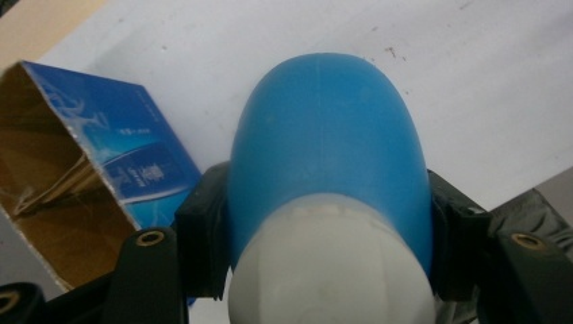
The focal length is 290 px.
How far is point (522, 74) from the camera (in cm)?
35.1
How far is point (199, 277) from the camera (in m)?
0.073
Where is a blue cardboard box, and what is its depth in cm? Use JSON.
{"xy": [100, 174], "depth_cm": 23.8}
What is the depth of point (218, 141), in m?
0.397
